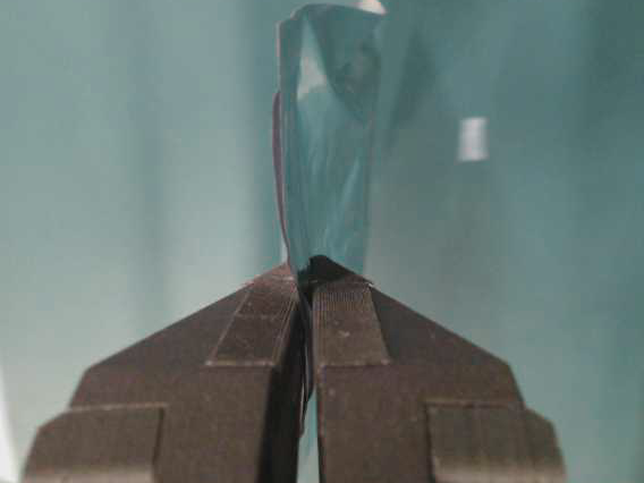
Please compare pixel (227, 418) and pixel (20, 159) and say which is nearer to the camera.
pixel (227, 418)
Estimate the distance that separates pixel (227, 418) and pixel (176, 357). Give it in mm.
17
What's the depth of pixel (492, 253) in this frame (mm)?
339
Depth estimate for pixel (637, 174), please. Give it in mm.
320
